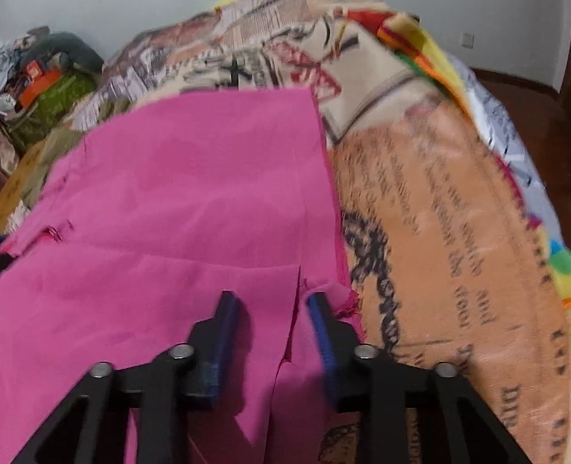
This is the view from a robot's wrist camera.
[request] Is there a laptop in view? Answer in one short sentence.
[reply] No, there is no laptop in view.
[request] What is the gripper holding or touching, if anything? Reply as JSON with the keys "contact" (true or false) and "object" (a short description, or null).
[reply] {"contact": true, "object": "pink cloth"}
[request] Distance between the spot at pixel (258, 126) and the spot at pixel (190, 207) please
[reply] roughly 93 mm
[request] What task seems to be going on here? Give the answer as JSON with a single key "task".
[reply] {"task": "handling or folding cloth"}
